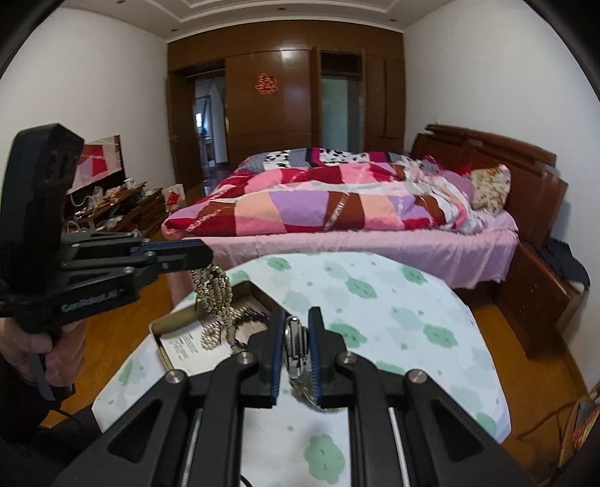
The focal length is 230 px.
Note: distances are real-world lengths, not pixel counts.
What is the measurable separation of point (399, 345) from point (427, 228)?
34.29 inches

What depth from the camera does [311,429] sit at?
22.1 centimetres

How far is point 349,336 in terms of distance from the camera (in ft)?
1.135

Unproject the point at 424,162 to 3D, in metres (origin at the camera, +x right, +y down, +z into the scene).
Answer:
(1.226, -0.868, 1.764)

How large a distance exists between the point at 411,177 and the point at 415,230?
0.580m

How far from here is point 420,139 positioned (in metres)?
2.179

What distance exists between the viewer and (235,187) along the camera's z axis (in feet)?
4.275

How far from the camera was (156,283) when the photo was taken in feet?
4.751

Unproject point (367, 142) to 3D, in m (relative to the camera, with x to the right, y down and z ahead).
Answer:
(1.071, -1.630, 2.902)

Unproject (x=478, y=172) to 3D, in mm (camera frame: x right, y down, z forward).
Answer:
(1340, -600, 1169)

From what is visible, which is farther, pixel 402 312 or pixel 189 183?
pixel 189 183

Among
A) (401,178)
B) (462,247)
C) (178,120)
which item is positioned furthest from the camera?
(178,120)

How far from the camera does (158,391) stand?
55 millimetres

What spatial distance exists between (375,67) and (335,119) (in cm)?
127.5

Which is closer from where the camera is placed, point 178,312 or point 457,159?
point 178,312

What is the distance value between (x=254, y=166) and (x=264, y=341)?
1.802 m

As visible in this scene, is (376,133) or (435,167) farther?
(376,133)

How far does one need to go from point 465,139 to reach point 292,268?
2.151 meters

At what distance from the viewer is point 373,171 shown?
124.3cm

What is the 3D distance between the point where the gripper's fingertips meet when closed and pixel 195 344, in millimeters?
272

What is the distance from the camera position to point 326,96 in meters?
3.214

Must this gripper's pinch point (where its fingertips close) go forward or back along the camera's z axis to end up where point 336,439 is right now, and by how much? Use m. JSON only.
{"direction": "forward", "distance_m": 0.076}

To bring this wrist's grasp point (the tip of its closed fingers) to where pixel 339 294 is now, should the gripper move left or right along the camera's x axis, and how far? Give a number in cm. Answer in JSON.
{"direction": "right", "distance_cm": 8.7}

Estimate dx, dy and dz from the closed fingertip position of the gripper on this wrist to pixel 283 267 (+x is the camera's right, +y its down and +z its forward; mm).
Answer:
(-21, -10, 374)

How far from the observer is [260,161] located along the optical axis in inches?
70.32

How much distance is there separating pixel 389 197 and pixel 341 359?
1119mm

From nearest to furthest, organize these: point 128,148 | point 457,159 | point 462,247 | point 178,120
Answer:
point 462,247 < point 457,159 < point 128,148 < point 178,120
